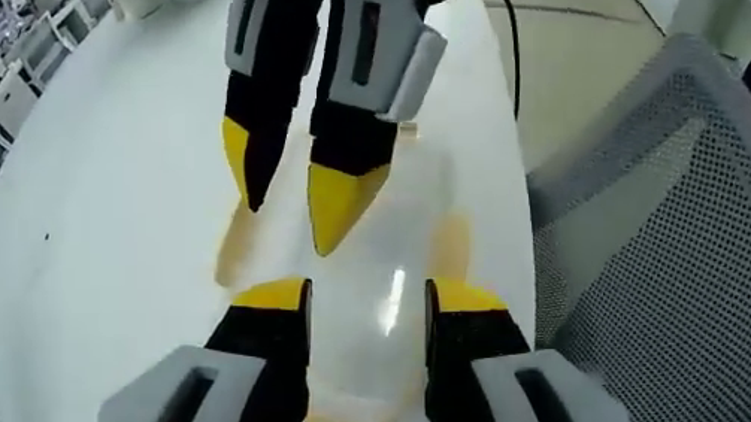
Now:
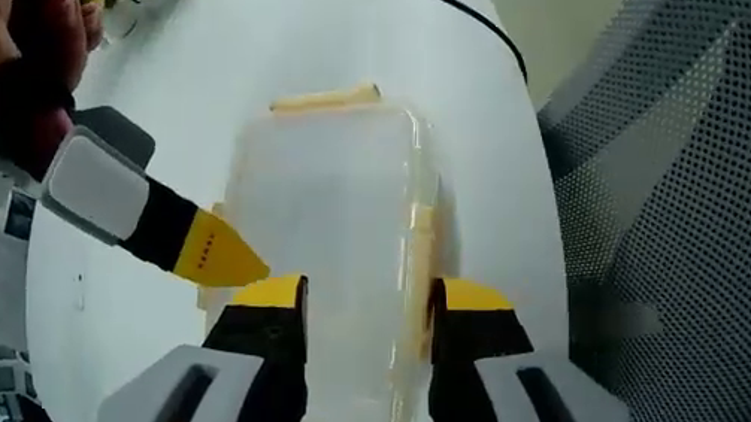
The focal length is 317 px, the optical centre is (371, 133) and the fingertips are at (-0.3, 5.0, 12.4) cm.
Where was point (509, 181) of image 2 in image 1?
[498, 222]
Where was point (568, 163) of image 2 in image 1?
[546, 217]
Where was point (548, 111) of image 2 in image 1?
[535, 174]
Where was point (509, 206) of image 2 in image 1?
[495, 243]
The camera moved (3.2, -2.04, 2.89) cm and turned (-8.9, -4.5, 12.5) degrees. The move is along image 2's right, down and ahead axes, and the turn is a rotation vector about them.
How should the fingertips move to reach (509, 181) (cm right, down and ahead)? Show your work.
In image 1: (498, 222)
Lens distortion: too large to triangulate
Depth by eye ≈ 18.4 cm
Right of the camera ≈ 8.7 cm
Down from the camera ≈ 3.0 cm
From the fingertips = (right, down, depth) - fingertips = (8.7, 3.0, 18.4) - (-0.3, 5.0, 12.4) = (9.0, -2.0, 6.0) cm
Between the fingers? no
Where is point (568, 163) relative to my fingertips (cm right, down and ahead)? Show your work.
In image 1: (546, 217)
Lens distortion: too large to triangulate
Depth by eye ≈ 18.9 cm
Right of the camera ≈ 13.6 cm
Down from the camera ≈ 2.0 cm
From the fingertips = (right, down, depth) - fingertips = (13.6, 2.0, 18.9) - (-0.3, 5.0, 12.4) = (13.9, -3.0, 6.5) cm
Between the fingers? no
